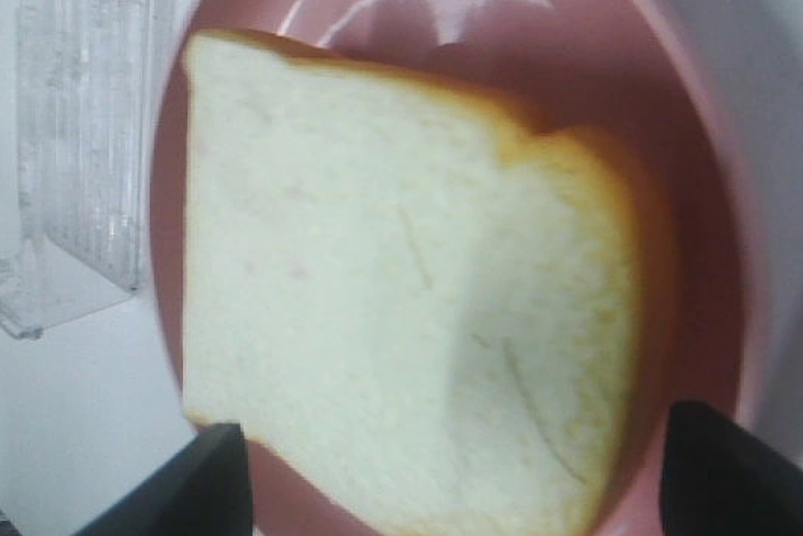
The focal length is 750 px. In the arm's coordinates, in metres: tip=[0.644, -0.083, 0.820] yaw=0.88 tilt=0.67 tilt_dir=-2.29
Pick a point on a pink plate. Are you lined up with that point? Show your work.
Pink plate: at (543, 18)
Going straight down, the gripper lands at: (653, 305)
Offset right in the picture: about -0.034 m
Offset up in the picture: about 0.066 m
Picture right, in the arm's axes = (cos(yaw), sin(yaw)) = (cos(0.88), sin(0.88)) = (0.637, 0.771)
Picture up, in the arm's axes = (-sin(yaw), cos(yaw)) = (-0.771, 0.637)
Move = offset right * picture right + offset up * picture up = -0.034 * (0.637, 0.771) + 0.066 * (-0.771, 0.637) = (-0.073, 0.016) m
Goal = tip + move = (0.644, -0.083) + (-0.073, 0.016) = (0.571, -0.067) m
Length of the move = sqrt((-0.073)^2 + 0.016^2) = 0.075 m
Lined up (within 0.02 m)? 0.075 >= 0.02, so no
